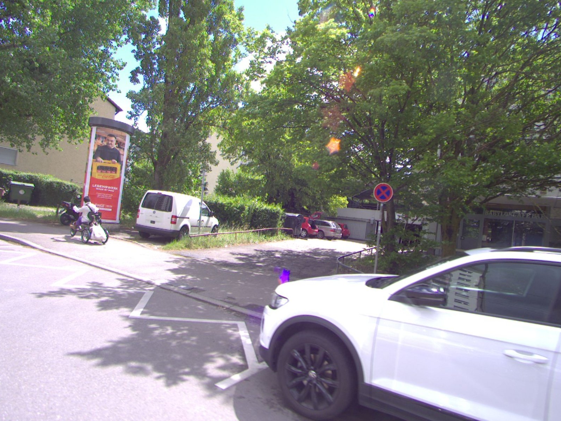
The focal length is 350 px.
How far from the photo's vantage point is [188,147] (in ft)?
54.5

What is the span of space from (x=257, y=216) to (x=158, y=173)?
5331 millimetres

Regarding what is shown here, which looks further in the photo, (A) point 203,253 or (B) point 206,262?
(A) point 203,253

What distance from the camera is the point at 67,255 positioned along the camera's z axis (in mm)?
8360

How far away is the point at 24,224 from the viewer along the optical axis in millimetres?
13114

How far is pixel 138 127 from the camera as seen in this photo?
57.5 ft

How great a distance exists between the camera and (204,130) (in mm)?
19908

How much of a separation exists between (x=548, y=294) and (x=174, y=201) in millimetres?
11527

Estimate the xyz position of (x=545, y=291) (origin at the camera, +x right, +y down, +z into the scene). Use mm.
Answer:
(2496, 734, 3146)

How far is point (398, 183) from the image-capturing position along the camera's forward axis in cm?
748

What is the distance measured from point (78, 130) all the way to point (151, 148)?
6082mm

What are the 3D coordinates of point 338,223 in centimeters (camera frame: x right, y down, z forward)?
(558, 123, 3324)

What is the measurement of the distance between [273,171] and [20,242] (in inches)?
730

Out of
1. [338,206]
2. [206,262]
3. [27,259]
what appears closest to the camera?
[27,259]

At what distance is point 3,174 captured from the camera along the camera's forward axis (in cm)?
2448

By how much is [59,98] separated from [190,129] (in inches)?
256

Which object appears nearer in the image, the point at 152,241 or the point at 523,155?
the point at 523,155

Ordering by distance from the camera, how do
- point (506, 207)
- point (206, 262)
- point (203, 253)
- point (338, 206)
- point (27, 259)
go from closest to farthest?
1. point (27, 259)
2. point (206, 262)
3. point (203, 253)
4. point (506, 207)
5. point (338, 206)

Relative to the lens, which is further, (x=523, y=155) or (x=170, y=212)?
(x=170, y=212)

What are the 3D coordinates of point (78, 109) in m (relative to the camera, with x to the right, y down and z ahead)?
(-11.28, -5.40, 19.95)

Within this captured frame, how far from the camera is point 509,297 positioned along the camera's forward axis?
337 centimetres

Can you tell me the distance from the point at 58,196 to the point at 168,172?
42.7 ft

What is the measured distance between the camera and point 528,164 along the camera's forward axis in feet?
25.2
